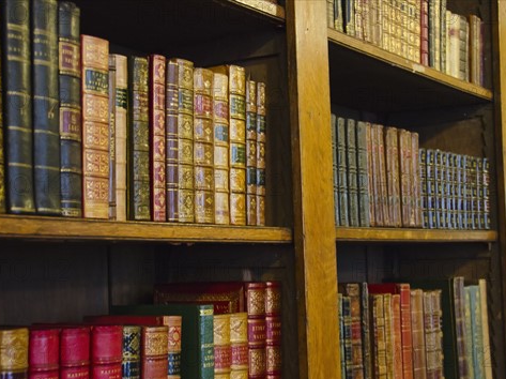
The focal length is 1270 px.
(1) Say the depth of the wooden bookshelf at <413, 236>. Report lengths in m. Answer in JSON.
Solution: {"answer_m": 2.28}
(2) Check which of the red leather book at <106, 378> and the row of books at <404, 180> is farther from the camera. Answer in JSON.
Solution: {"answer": "row of books"}
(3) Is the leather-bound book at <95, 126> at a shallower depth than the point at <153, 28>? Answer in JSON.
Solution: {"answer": true}
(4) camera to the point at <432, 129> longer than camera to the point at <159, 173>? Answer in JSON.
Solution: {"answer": true}
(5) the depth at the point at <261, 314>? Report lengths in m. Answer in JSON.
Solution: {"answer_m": 1.96}
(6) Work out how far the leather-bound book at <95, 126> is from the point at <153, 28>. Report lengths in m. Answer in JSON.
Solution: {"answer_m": 0.35}
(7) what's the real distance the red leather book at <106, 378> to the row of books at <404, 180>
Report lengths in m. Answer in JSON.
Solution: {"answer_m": 0.84}
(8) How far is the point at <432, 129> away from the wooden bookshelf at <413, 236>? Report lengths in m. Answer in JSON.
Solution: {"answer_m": 0.47}
